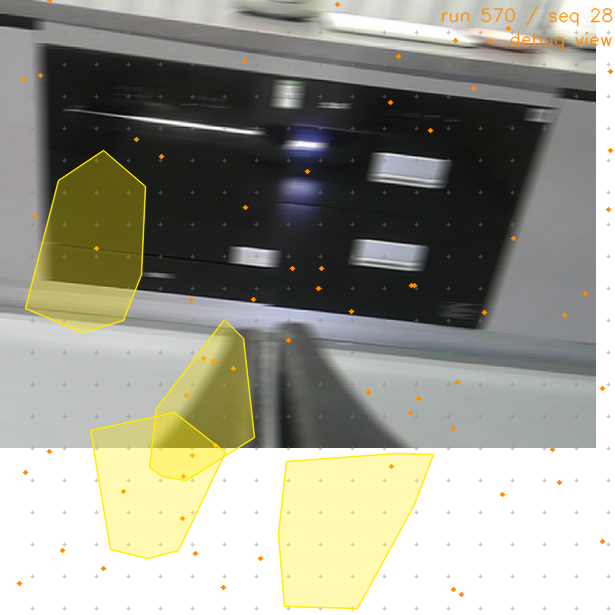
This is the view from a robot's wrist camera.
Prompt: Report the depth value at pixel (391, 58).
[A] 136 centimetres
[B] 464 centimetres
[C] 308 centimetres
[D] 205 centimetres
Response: [A]

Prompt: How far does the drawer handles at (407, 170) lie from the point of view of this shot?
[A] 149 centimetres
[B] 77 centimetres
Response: [A]

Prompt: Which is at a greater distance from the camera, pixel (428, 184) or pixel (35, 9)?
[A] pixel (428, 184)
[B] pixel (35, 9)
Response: [A]

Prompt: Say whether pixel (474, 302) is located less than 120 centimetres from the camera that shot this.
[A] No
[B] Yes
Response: [A]

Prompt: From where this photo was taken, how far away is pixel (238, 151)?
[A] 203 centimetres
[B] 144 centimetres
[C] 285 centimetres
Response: [B]

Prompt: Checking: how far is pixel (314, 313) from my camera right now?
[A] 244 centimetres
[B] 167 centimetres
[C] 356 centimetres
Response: [B]

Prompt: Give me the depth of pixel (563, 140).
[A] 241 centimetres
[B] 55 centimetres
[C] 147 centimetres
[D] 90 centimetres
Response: [C]

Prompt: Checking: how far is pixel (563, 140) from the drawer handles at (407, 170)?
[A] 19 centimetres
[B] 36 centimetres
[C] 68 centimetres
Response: [B]

